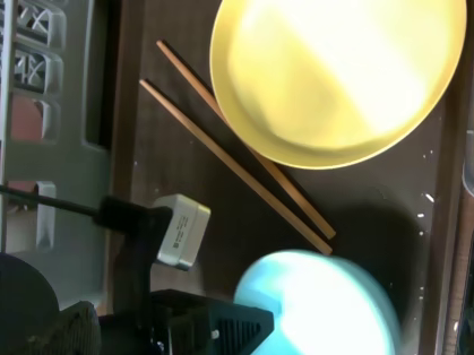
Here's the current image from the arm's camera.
Suppose you drive the end effector forward by 50 centimetres. Would you still come up short of the chopstick seen at x=173, y=111? Return a boolean.

false

After a 10 centimetres push forward along its pointing axis, is the end effector still shy of the yellow plate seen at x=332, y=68? Return a boolean.

true

Where do I need to move, side to side and up and down, to be pointing at the yellow plate? Answer in a sentence.

It needs 4.2 centimetres right and 4.8 centimetres up.

what's the in-plane offset to the chopstick seen at x=173, y=111 from the tool tip's line
Reply in plain English.

Needs 9.4 centimetres left and 0.7 centimetres up to point at the chopstick seen at x=173, y=111.

